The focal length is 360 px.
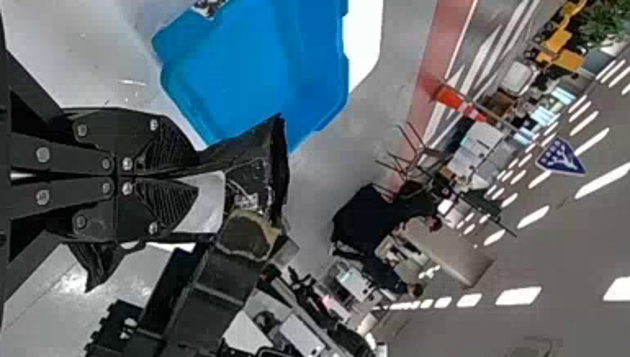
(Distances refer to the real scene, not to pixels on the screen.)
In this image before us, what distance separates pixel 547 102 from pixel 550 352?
753.7 cm

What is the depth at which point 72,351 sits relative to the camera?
207.6 centimetres

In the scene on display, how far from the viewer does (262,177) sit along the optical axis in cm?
19.5

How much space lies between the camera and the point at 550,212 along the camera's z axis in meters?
6.04

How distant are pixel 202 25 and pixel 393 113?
12.747 feet

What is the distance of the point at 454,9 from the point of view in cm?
331.1

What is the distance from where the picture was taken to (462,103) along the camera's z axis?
15.745 feet

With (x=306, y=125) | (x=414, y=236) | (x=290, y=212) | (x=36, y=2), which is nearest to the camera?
(x=36, y=2)

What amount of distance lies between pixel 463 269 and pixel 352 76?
7.38 metres

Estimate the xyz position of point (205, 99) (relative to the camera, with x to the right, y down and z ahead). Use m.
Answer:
(-0.138, -0.100, 0.440)

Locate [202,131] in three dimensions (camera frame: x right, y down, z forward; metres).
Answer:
(-0.124, -0.051, 0.386)

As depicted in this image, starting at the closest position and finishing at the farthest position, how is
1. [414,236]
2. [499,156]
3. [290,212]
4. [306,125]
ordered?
[306,125] → [290,212] → [414,236] → [499,156]

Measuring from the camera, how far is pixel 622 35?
339.61 inches

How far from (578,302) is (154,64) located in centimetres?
504.0

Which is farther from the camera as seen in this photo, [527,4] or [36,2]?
[527,4]

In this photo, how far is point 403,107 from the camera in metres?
4.17

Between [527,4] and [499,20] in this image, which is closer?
[499,20]

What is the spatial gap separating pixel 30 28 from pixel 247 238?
0.796 ft

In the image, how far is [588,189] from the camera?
551.8cm

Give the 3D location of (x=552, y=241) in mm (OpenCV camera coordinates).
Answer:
(3604, 960, 5420)

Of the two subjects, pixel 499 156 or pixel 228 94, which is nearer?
pixel 228 94

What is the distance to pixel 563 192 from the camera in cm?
622.3

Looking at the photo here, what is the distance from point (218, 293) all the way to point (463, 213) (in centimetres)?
939.2
